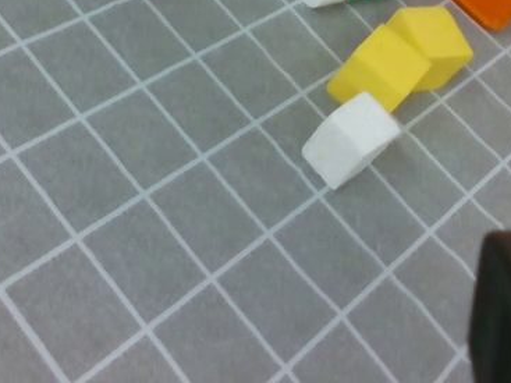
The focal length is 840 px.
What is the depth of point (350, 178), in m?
0.432
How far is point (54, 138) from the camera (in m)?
0.385
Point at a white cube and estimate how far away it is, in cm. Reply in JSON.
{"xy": [359, 131], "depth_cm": 40.6}
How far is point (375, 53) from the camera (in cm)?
44.2
